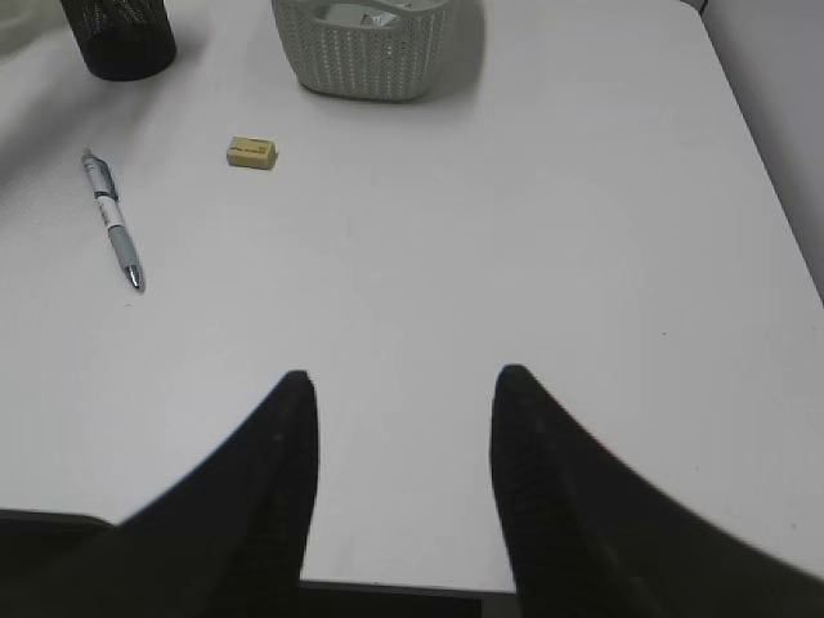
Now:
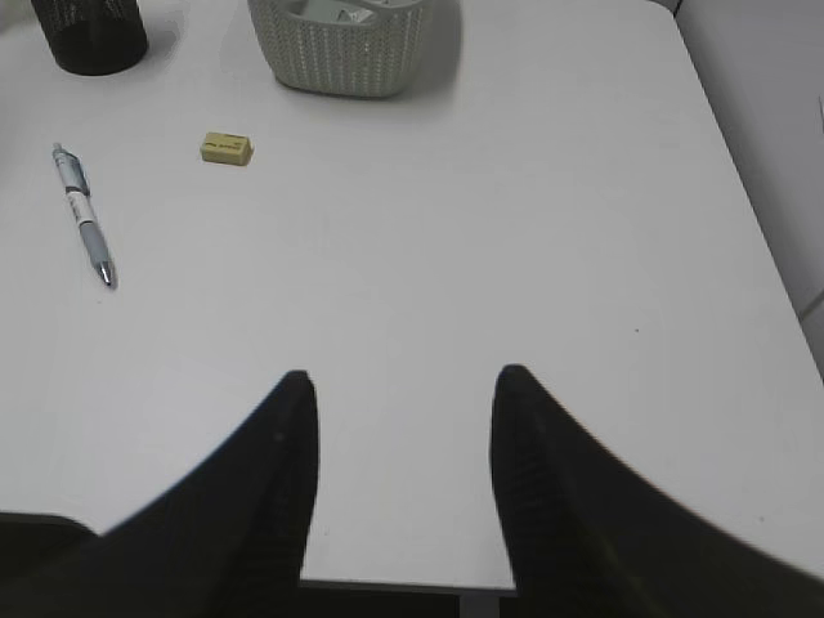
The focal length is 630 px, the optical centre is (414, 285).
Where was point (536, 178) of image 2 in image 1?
[559, 180]
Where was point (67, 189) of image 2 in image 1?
[96, 194]
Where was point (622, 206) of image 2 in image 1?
[647, 208]
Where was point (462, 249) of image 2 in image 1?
[484, 252]
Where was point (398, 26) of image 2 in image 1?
[421, 29]
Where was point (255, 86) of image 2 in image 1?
[280, 91]
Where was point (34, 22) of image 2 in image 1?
[66, 29]
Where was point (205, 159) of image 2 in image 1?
[231, 163]
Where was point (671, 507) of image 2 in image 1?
on the gripper
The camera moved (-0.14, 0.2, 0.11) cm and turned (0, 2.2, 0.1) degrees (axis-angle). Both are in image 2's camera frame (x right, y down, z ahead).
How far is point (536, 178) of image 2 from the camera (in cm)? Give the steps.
Match in image 1: (559, 180)
Lens distortion: small
With the camera's turn undone = (559, 180) rotated by (0, -2.2, -0.1) degrees = (534, 181)
Disparity in y = 181 - 178 = 3 px, too small to triangulate
Depth ≈ 48.4 cm
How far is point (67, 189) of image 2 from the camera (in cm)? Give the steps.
Match in image 1: (96, 194)
Lens distortion: small
With the camera's turn undone = (96, 194) rotated by (0, -2.2, -0.1) degrees = (65, 193)
Disparity in y = 193 - 189 = 4 px, too small to triangulate
Depth ≈ 43.6 cm
